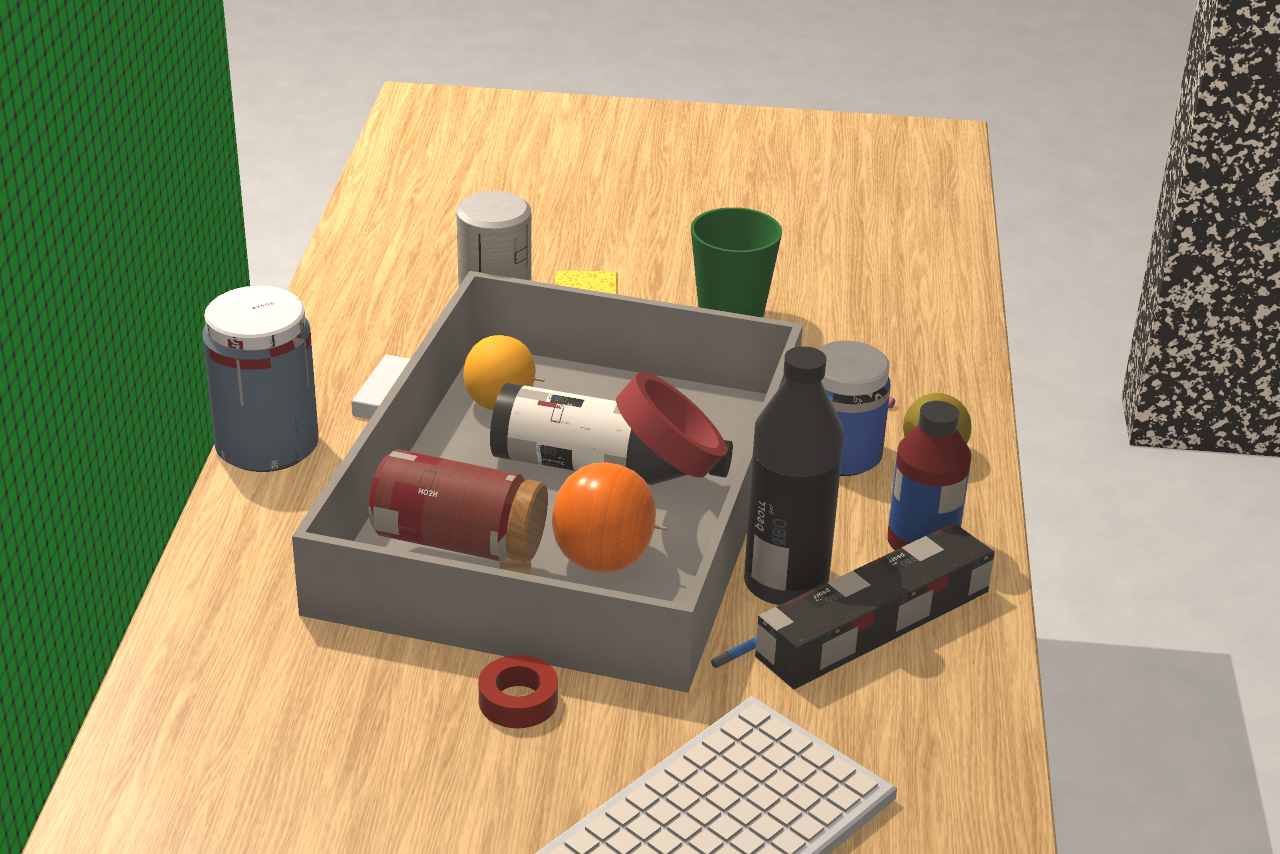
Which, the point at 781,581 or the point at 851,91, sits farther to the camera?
the point at 851,91

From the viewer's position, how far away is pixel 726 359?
1.775 m

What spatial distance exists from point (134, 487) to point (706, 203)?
65.2cm

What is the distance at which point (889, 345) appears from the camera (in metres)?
1.860

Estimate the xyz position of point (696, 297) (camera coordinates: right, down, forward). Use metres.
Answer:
(0.053, -0.122, 1.921)

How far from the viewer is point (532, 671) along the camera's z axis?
4.775 ft

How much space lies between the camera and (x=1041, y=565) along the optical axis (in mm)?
2795

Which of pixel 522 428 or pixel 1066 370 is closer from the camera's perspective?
pixel 522 428

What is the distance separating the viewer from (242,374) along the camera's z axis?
161.3cm

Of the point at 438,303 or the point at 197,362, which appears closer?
the point at 438,303

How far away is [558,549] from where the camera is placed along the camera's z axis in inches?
62.79

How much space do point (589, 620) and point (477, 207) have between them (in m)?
0.493

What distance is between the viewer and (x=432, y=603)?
1.483 m

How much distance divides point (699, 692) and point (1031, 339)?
193.1cm

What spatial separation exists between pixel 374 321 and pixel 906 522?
1.837 ft

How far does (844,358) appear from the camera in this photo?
5.452 feet

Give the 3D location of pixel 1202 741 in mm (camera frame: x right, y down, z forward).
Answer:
(694, 388, 2515)

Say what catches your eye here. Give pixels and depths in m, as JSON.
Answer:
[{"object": "bottle", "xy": [575, 434], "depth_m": 1.640}, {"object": "jar", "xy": [858, 401], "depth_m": 1.643}]
